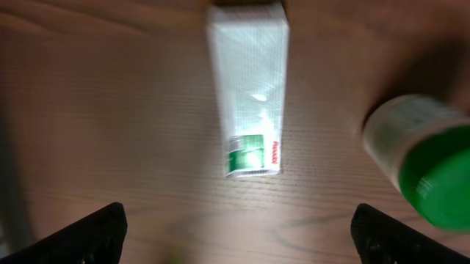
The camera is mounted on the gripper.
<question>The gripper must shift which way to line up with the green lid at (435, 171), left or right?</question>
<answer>right</answer>
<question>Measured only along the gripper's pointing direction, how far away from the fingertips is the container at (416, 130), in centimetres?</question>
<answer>7.5</answer>
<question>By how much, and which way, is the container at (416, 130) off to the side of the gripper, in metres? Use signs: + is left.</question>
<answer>-0.124</answer>
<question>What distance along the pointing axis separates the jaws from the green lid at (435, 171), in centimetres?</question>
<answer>4.3</answer>
